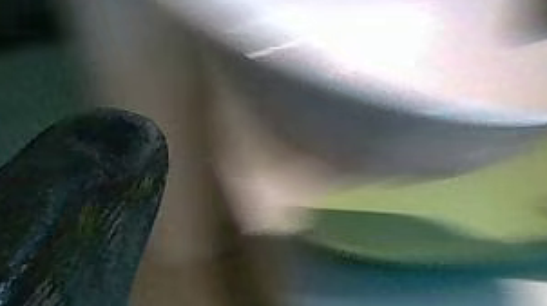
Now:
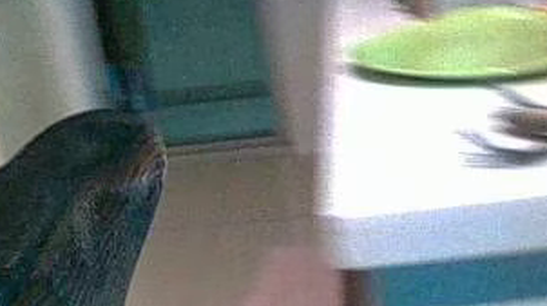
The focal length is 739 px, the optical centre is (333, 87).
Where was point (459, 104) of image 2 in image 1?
out of view
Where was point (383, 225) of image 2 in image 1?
out of view
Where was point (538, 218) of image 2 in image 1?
out of view
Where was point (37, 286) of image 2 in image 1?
on the gripper
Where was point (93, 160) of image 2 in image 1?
on the gripper
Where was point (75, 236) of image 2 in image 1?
on the gripper
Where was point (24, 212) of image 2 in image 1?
on the gripper
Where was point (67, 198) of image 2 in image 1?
on the gripper
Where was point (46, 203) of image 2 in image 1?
on the gripper
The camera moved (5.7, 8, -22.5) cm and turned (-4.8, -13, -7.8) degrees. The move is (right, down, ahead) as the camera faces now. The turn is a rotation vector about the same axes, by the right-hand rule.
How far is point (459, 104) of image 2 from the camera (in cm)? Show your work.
Same point in image 1: out of view, so can't triangulate
Depth ≈ 53.5 cm
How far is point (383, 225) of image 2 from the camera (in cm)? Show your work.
Same point in image 1: out of view, so can't triangulate
Depth ≈ 38.8 cm
